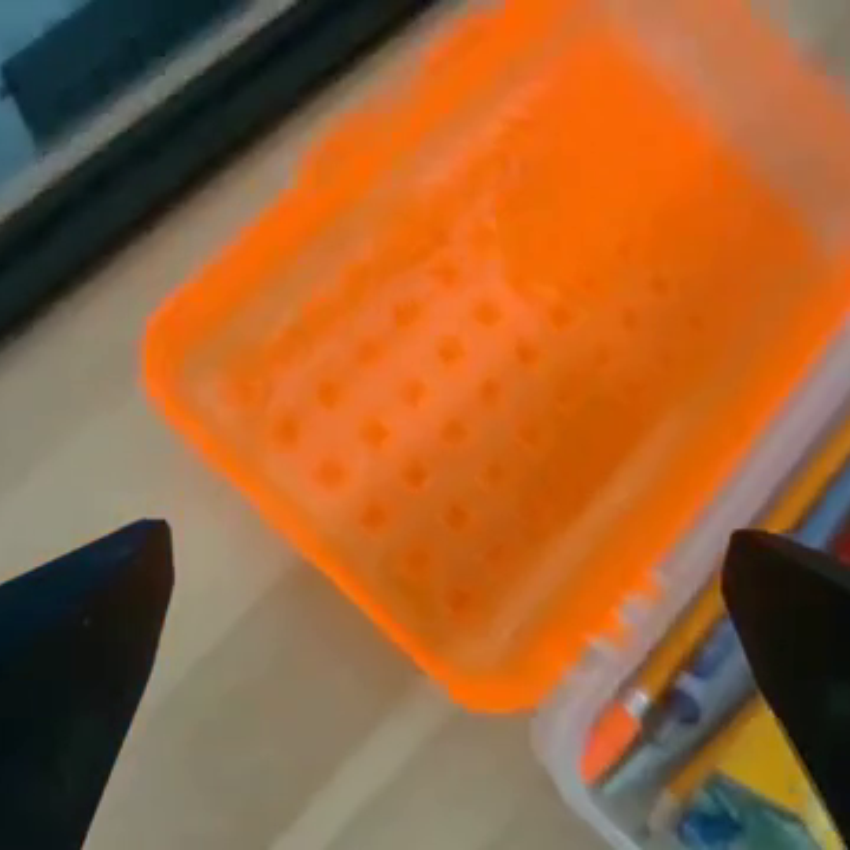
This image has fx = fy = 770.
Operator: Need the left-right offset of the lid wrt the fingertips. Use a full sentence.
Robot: The lateral shift required before the jaws line up with the lid is 2.0 cm to the right.
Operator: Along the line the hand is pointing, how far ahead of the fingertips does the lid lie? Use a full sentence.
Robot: Depth-wise, along the approach, the lid lies in front of the fingers by 12.7 cm.
